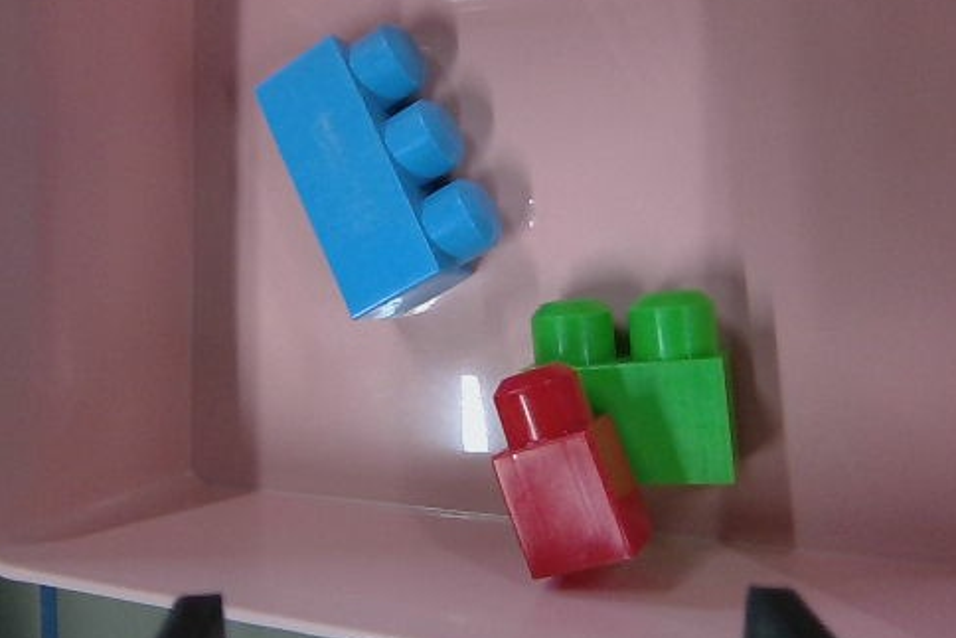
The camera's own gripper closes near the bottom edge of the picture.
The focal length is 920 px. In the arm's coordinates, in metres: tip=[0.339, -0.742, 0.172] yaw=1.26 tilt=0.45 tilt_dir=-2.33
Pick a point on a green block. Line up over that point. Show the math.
Green block: at (666, 396)
Spot straight below the gripper: (608, 516)
Offset right in the picture ≈ 0.013 m
Offset up in the picture ≈ 0.032 m
Picture right, in the arm's axes = (cos(yaw), sin(yaw)) = (cos(1.26), sin(1.26)) = (0.306, 0.952)
Picture up, in the arm's axes = (-sin(yaw), cos(yaw)) = (-0.952, 0.306)
Move = offset right · picture right + offset up · picture up = 0.013 · (0.306, 0.952) + 0.032 · (-0.952, 0.306) = (-0.026, 0.022) m
New position = tip + move = (0.339, -0.742) + (-0.026, 0.022) = (0.313, -0.720) m
Distance to move = √((-0.026)² + 0.022²) = 0.034 m
Already lined up (within 0.02 m)? 0.034 ≥ 0.02, so no
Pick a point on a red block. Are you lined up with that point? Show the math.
Red block: at (569, 488)
Spot straight below the gripper: (608, 516)
Offset right in the picture ≈ -0.011 m
Offset up in the picture ≈ 0.007 m
Picture right, in the arm's axes = (cos(yaw), sin(yaw)) = (cos(1.26), sin(1.26)) = (0.306, 0.952)
Picture up, in the arm's axes = (-sin(yaw), cos(yaw)) = (-0.952, 0.306)
Move = offset right · picture right + offset up · picture up = -0.011 · (0.306, 0.952) + 0.007 · (-0.952, 0.306) = (-0.010, -0.008) m
New position = tip + move = (0.339, -0.742) + (-0.010, -0.008) = (0.329, -0.750) m
Distance to move = √((-0.010)² + (-0.008)²) = 0.013 m
Lined up (within 0.02 m)? 0.013 < 0.02, so yes
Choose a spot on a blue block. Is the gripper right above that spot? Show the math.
Blue block: at (366, 153)
Spot straight below the gripper: (608, 516)
Offset right in the picture ≈ -0.083 m
Offset up in the picture ≈ 0.116 m
Picture right, in the arm's axes = (cos(yaw), sin(yaw)) = (cos(1.26), sin(1.26)) = (0.306, 0.952)
Picture up, in the arm's axes = (-sin(yaw), cos(yaw)) = (-0.952, 0.306)
Move = offset right · picture right + offset up · picture up = -0.083 · (0.306, 0.952) + 0.116 · (-0.952, 0.306) = (-0.136, -0.044) m
New position = tip + move = (0.339, -0.742) + (-0.136, -0.044) = (0.203, -0.786) m
Distance to move = √((-0.136)² + (-0.044)²) = 0.143 m
Lined up (within 0.02 m)? 0.143 ≥ 0.02, so no
